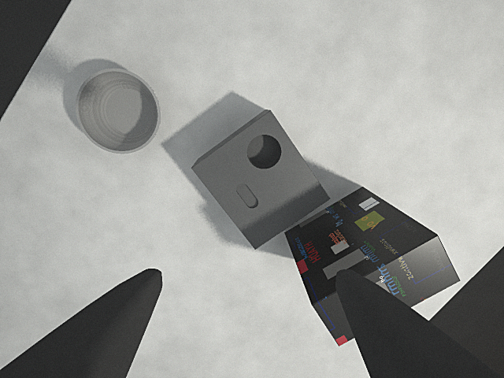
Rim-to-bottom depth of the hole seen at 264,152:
24 mm
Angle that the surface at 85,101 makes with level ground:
72 degrees
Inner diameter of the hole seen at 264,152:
33 mm
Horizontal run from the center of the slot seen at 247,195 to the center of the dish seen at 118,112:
147 mm
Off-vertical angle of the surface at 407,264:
90 degrees
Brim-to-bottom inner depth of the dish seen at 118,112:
31 mm
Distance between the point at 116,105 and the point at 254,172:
165 mm
